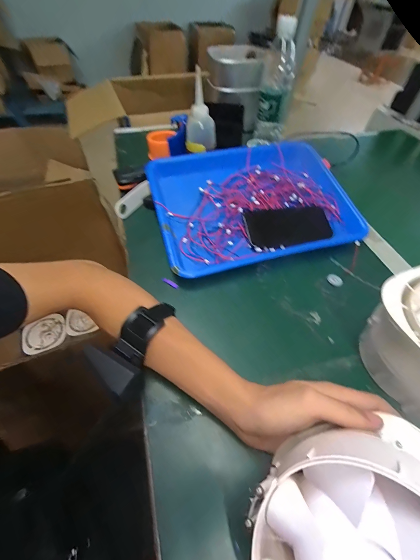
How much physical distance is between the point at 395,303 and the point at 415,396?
9.7 cm

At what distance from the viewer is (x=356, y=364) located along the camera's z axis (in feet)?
0.979

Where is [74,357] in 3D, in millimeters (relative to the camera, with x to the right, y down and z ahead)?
(-247, 141, 456)

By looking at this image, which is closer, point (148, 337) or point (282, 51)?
point (148, 337)

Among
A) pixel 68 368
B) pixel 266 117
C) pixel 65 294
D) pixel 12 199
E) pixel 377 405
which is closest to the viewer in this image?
pixel 377 405

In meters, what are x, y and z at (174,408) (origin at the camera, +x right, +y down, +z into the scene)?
(-0.038, 0.138, 0.269)

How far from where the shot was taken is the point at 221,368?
0.788 ft

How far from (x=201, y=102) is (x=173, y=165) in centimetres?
13.1

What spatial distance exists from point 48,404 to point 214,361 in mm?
375

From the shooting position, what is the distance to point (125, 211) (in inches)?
18.11

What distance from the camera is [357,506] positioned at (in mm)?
137

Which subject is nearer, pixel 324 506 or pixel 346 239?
pixel 324 506

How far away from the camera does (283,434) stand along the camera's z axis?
19.8cm

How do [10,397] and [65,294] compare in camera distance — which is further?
[10,397]

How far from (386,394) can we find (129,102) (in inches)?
50.58

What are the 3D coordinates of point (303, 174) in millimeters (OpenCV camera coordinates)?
(181, -203, 483)

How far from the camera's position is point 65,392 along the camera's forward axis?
45.3 cm

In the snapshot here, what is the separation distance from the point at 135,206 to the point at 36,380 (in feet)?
1.151

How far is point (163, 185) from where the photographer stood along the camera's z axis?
0.457 m

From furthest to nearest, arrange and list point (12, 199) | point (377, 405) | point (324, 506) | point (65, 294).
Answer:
1. point (12, 199)
2. point (65, 294)
3. point (377, 405)
4. point (324, 506)

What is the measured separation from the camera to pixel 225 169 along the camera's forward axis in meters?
0.480

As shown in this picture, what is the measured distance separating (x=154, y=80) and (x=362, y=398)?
1.246 m

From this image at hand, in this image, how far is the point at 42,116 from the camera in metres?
1.833
